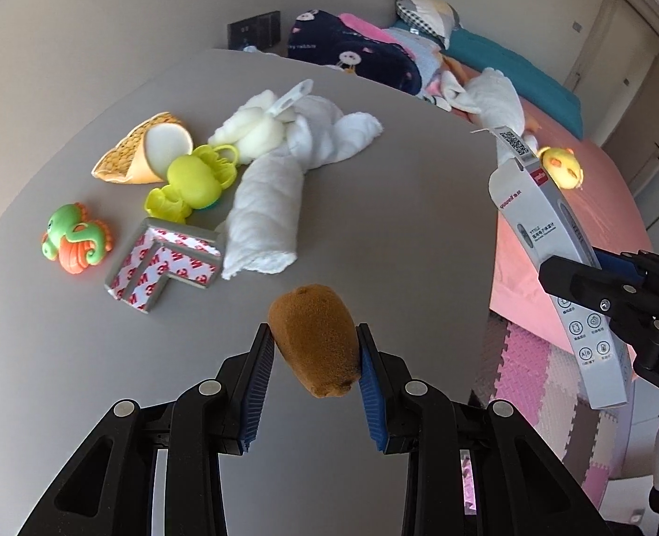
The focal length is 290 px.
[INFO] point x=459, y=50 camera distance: 1241mm
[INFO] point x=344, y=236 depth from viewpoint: 210mm
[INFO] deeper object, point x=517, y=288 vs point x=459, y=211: point x=517, y=288
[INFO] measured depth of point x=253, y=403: 77mm
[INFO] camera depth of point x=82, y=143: 230mm
